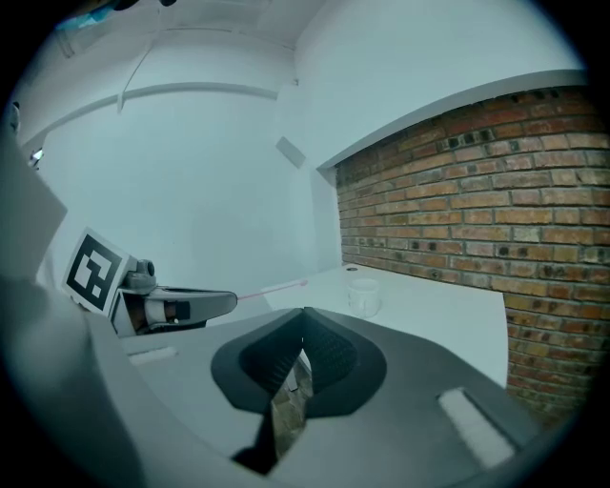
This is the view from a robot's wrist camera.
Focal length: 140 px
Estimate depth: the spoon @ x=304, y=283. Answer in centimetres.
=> 69.1
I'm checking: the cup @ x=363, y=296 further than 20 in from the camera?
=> No.
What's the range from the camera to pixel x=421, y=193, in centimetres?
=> 49.8
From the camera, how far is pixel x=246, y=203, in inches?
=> 32.4
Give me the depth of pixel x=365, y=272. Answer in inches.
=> 28.9
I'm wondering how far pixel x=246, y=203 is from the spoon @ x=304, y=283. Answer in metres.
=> 0.579
